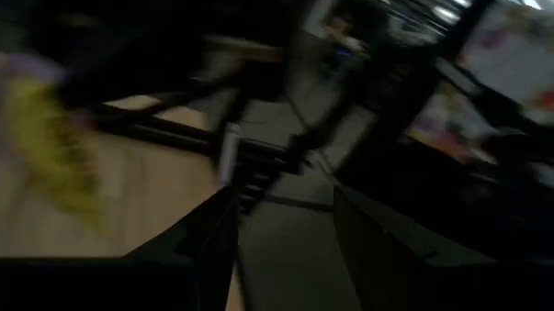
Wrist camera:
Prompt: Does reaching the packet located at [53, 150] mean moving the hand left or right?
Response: Pretty sure it's left.

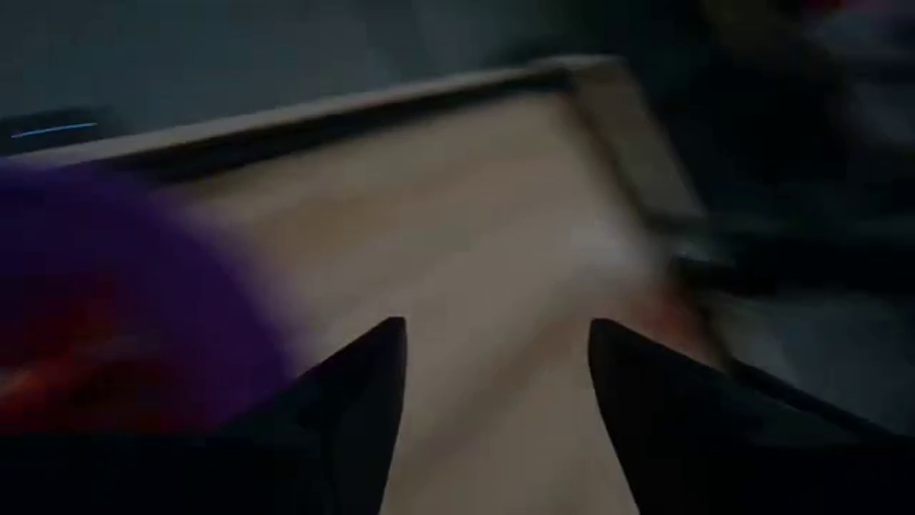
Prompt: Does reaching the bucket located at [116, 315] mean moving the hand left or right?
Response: Pretty sure it's left.

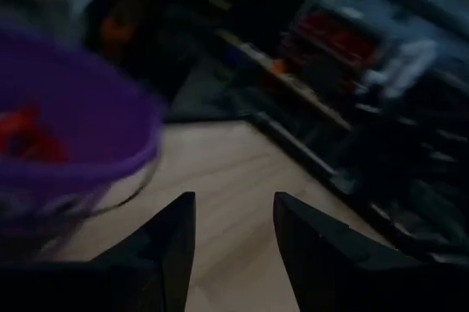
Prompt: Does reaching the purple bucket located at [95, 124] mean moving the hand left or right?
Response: Pretty sure it's left.

